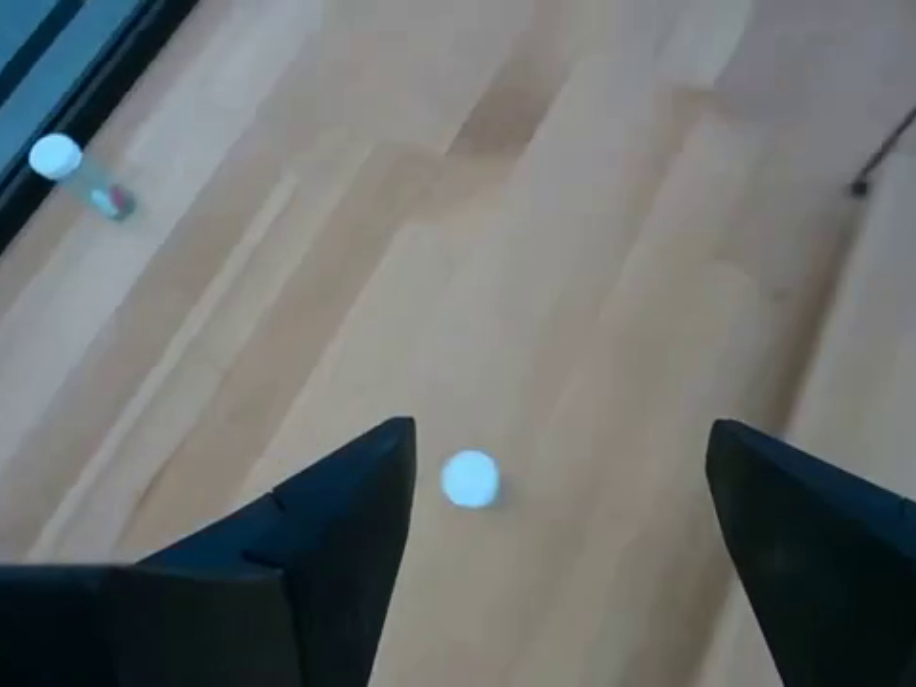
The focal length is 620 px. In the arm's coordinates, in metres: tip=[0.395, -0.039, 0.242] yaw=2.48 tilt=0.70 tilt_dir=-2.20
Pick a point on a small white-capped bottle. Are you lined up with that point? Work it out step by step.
Small white-capped bottle: pixel (62, 161)
Where the gripper would land if lowered straight down: (539, 537)
Gap right in the image ~ -0.281 m
Gap up in the image ~ 0.210 m
Image right, in the arm's axes = (cos(yaw), sin(yaw)) = (cos(2.48), sin(2.48)) = (-0.789, 0.614)
Image up, in the arm's axes = (-sin(yaw), cos(yaw)) = (-0.614, -0.789)
Move = gap right * image right + gap up * image up = -0.281 * (-0.789, 0.614) + 0.210 * (-0.614, -0.789) = (0.093, -0.338) m
Target = tip + move = (0.395, -0.039) + (0.093, -0.338) = (0.488, -0.377) m
Length of the move = sqrt(0.093**2 + (-0.338)**2) = 0.351 m
Lined up (within 0.02 m)? 0.351 >= 0.02, so no
